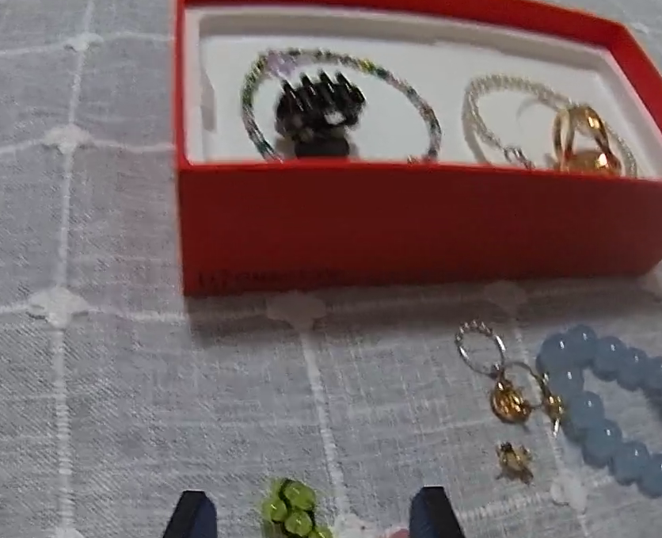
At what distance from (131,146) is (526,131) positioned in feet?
0.454

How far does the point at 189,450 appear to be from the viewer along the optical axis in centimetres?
14.0

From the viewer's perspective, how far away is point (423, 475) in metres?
0.149

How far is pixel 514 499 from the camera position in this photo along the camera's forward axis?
149mm

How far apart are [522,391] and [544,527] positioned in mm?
43

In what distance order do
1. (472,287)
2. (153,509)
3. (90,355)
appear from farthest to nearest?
(472,287)
(90,355)
(153,509)

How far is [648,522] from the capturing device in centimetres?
14.9

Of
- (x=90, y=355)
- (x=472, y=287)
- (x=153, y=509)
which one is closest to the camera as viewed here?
(x=153, y=509)

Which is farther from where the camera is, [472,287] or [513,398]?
[472,287]

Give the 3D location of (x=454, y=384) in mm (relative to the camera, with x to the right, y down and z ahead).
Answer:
(37, 34, 167)

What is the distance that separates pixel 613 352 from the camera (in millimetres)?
184

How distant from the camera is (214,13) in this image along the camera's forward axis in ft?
0.585

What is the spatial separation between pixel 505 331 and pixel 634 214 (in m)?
0.058

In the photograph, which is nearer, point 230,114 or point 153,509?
point 153,509

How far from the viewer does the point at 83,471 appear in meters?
0.131

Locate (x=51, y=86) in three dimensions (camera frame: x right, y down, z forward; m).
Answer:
(-0.113, -0.078, 0.210)

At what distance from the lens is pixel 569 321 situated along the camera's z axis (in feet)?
0.624

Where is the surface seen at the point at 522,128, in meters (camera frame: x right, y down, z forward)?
(0.066, -0.050, 0.189)

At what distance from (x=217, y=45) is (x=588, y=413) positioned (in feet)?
0.549

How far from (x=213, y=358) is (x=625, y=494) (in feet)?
0.437

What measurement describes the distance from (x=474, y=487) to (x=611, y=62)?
0.595 ft

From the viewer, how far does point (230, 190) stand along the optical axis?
13.3cm
